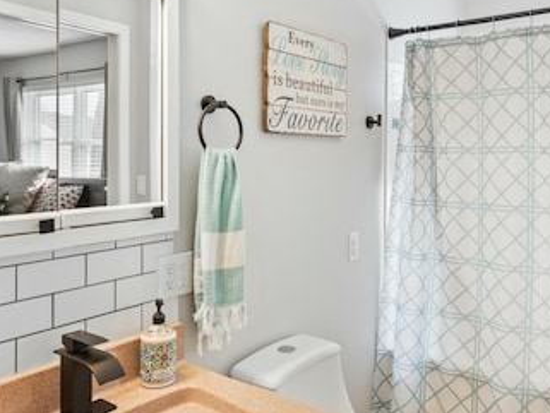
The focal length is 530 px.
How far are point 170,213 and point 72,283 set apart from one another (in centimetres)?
29

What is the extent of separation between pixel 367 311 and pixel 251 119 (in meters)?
1.03

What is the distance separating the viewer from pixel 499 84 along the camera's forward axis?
199cm

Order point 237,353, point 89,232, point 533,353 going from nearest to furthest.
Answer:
point 89,232 → point 237,353 → point 533,353

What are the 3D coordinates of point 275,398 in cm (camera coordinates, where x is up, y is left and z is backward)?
(-44, 0, -121)

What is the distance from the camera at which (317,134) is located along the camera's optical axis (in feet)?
6.18

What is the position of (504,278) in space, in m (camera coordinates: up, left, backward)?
(-0.28, -0.90, -1.99)

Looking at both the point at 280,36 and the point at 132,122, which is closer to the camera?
the point at 132,122

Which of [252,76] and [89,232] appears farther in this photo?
[252,76]

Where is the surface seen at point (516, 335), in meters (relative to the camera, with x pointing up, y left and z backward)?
(-0.50, -0.93, -1.97)

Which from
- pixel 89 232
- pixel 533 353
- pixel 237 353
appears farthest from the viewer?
pixel 533 353

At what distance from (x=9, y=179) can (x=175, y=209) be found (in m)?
0.40

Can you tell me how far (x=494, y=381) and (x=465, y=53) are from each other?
131 cm

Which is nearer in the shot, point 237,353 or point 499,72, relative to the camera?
point 237,353

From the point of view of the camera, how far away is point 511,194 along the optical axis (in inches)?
77.7

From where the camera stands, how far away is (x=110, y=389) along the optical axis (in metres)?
1.27

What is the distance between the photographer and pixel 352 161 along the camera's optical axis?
209 cm

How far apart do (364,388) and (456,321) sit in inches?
19.3

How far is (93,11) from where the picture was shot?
1.25 m

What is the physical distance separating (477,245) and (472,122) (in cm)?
50

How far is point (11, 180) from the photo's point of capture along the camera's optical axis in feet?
3.70

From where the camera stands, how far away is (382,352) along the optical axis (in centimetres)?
229

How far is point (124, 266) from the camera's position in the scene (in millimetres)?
1337
